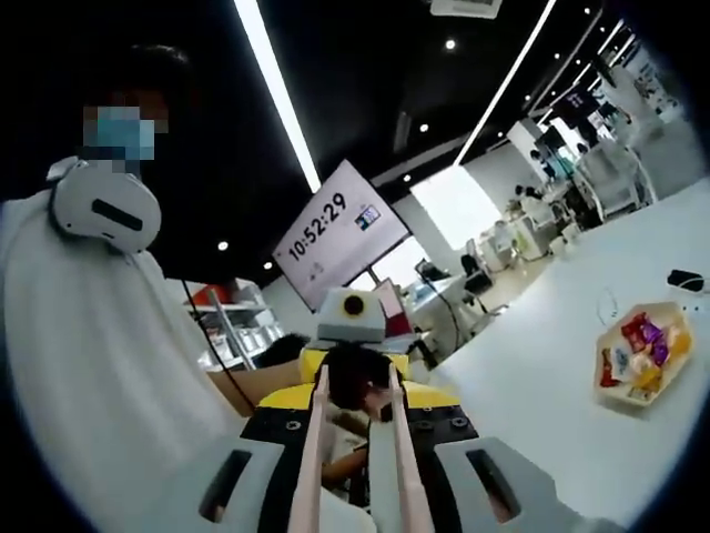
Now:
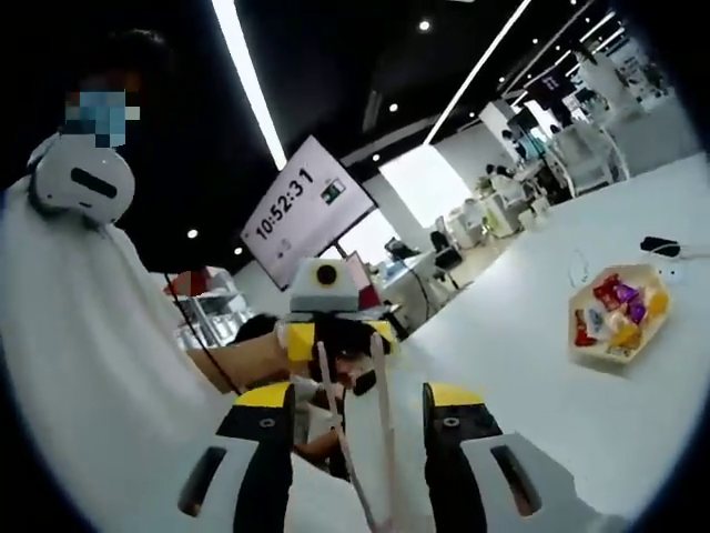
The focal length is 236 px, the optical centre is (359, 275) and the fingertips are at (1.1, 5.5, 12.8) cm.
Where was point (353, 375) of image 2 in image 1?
[378, 406]
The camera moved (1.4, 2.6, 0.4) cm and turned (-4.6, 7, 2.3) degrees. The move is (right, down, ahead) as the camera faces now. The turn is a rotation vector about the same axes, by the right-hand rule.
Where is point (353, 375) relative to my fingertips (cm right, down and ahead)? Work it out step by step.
Same point in image 1: (378, 406)
Lens distortion: too large to triangulate
Depth ≈ 27.4 cm
Right of the camera ≈ -0.7 cm
Down from the camera ≈ 12.4 cm
Offset = (right, down, depth) − fingertips = (-0.7, 12.4, 27.4) − (1.1, 5.5, 12.8) = (-1.8, 6.9, 14.6) cm
Would the fingertips close on that exact spot? no
